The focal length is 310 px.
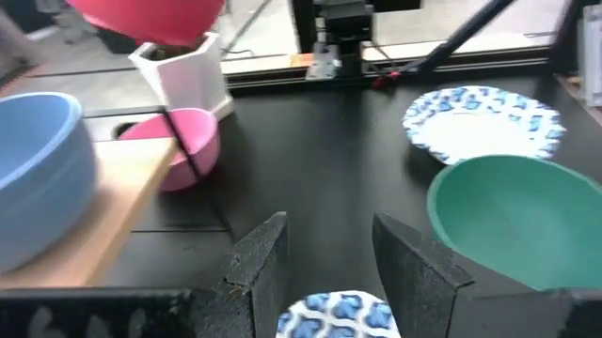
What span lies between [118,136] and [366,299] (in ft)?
1.663

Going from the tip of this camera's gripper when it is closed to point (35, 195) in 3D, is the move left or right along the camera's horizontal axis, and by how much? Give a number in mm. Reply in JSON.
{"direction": "left", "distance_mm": 163}

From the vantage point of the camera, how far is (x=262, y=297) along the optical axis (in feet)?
0.218

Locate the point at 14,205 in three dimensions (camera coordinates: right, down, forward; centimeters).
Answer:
(-15.6, 1.8, 16.3)

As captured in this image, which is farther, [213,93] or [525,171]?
[213,93]

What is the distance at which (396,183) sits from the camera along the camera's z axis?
16.06 inches

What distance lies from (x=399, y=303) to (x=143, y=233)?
414 millimetres

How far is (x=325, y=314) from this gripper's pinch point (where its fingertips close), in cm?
18.3

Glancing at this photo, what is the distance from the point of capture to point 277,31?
10.498ft

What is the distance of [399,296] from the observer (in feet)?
0.271

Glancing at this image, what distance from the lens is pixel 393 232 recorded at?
0.086m

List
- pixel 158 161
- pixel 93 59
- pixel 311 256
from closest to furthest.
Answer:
pixel 158 161 → pixel 311 256 → pixel 93 59

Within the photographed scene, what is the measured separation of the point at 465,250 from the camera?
1.033ft

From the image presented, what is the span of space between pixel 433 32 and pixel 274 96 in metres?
2.537

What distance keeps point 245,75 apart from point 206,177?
31.9 centimetres

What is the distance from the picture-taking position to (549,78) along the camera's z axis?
0.529 meters

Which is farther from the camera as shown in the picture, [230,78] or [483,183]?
[230,78]

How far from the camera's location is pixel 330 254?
0.347m

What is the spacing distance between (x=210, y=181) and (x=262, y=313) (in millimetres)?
425

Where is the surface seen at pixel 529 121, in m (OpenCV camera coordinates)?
(0.313, -0.070, 0.419)

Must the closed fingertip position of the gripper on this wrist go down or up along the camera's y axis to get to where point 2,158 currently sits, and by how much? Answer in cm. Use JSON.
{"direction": "up", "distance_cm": 3.0}

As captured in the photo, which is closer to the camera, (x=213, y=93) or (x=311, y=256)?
(x=311, y=256)

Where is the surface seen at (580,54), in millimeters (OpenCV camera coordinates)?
(451, -191, 491)

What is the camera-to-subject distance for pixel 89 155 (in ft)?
0.695

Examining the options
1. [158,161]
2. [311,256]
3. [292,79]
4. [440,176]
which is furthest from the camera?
[292,79]

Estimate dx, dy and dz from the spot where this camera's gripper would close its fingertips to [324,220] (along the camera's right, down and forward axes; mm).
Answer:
(17, 41, 274)

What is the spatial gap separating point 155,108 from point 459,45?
521mm
